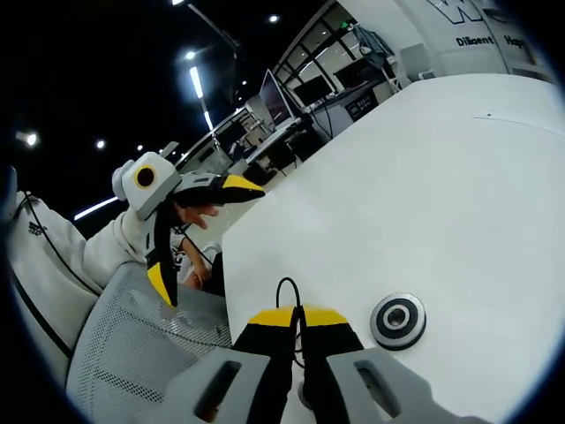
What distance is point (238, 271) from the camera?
322 millimetres

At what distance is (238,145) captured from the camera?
3611 millimetres

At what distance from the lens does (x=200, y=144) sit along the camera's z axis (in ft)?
16.06

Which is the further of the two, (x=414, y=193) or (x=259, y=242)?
(x=259, y=242)

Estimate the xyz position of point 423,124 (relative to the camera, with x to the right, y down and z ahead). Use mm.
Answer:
(289, -203, 295)

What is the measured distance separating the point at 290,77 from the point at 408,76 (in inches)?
138.80

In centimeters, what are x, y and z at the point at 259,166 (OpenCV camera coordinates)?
(-65.5, -106.7, 382.6)

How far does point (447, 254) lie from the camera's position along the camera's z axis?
0.12 meters

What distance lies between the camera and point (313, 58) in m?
2.96

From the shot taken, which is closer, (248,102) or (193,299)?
(193,299)

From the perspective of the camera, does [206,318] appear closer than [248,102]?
Yes

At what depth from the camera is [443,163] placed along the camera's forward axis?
18.8 cm

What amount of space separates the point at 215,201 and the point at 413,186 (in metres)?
0.25

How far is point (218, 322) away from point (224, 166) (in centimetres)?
545.3

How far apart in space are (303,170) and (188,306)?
0.44m

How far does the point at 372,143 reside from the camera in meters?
0.38

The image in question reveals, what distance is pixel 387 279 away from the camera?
0.14m
